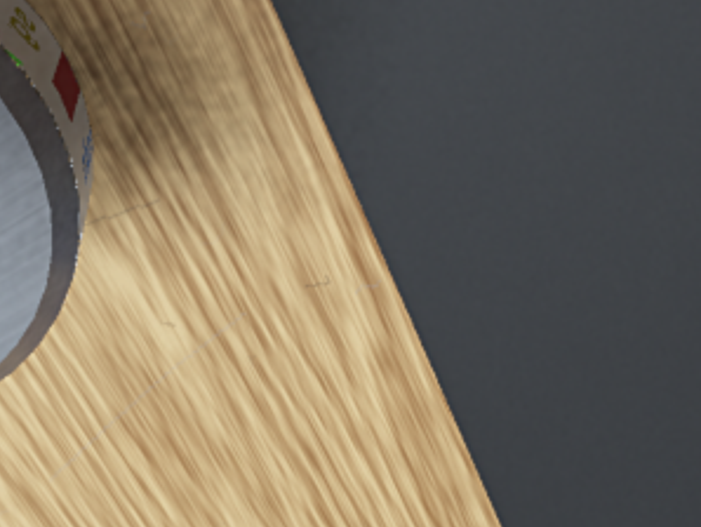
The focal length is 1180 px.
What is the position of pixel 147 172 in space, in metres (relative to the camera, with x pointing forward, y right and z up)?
(0.221, -0.038, 0.017)

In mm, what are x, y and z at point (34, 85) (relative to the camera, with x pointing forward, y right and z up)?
(180, -49, 27)

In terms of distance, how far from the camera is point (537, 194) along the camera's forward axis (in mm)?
232

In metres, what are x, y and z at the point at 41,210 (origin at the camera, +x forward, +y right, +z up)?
(0.184, -0.049, 0.008)

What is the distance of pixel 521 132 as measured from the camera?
0.741 ft

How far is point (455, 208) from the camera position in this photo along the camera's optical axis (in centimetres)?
23.2

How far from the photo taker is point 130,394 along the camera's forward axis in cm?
24.4

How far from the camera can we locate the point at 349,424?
253mm

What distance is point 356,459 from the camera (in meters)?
0.258

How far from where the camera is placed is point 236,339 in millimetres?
240

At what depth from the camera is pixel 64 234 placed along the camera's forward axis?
0.189 m

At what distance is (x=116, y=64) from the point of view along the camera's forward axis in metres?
0.210
